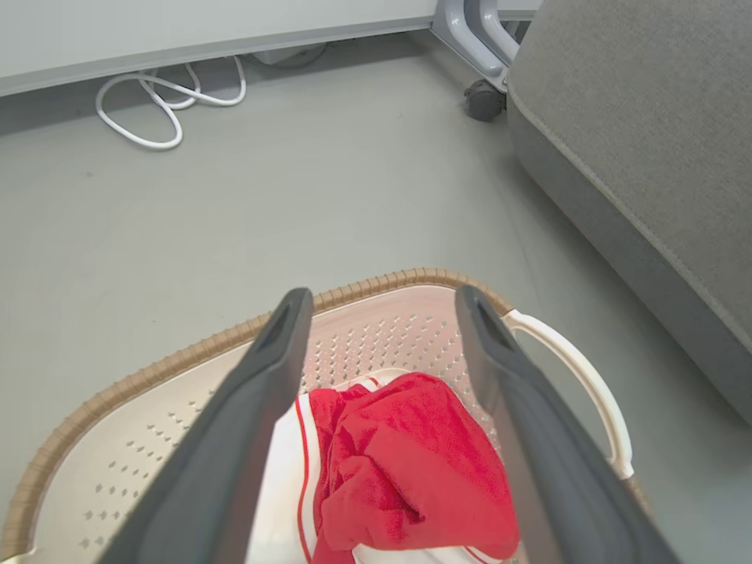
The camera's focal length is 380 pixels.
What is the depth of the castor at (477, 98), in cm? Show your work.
Real size ≈ 6.6 cm
Endpoints: (466, 90), (499, 114)
Size in the image = √((499 - 466)² + (114 - 90)²) = 41 px
Depth = focal length × real size / size in the image = 380 × 6.6 / 41 = 61.2 cm
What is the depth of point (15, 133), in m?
0.447
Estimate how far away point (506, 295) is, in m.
0.457
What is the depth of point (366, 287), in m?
0.248
